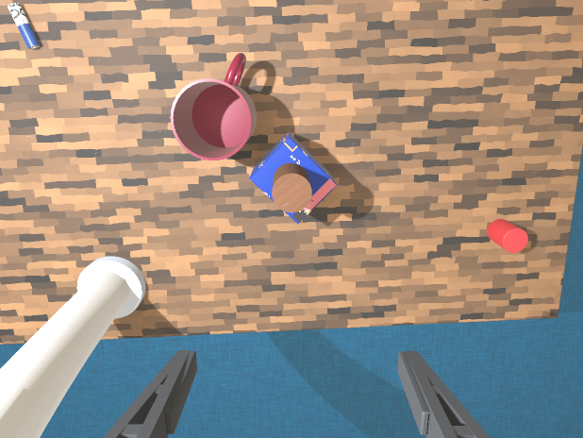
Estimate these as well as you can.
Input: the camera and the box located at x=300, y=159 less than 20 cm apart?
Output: no
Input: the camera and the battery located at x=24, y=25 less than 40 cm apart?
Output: no
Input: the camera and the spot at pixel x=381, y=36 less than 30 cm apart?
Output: no
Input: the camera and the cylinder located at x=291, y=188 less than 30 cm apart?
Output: no
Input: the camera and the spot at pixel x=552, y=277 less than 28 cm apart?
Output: no
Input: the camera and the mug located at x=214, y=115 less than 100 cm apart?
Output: yes
